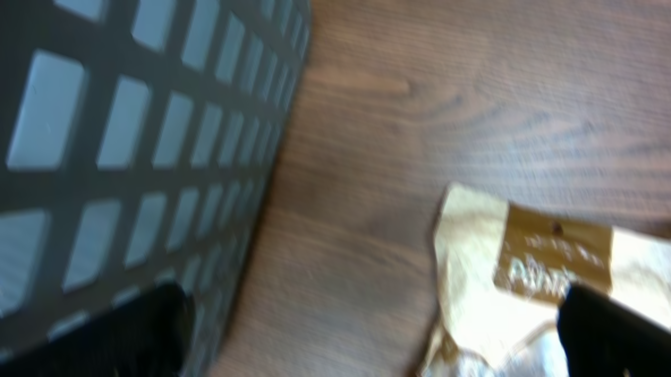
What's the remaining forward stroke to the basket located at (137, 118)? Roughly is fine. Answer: About 39mm.
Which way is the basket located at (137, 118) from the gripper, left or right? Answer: Left.
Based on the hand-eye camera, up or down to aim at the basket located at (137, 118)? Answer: Up.
